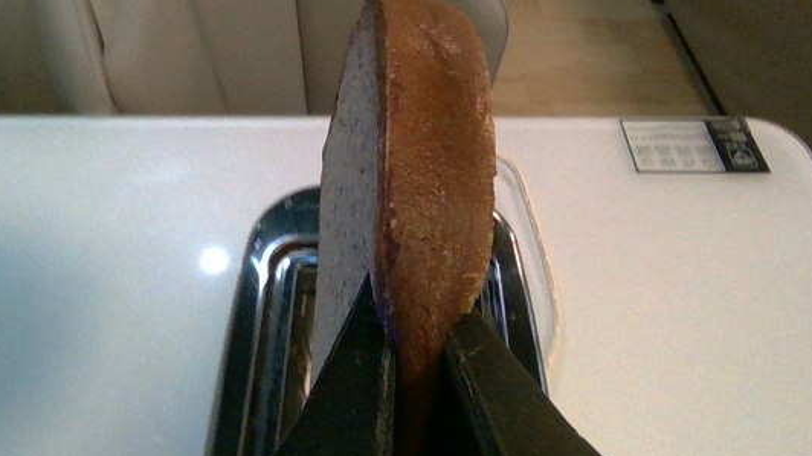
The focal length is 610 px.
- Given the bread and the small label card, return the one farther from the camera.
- The small label card
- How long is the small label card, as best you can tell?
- 0.132 meters
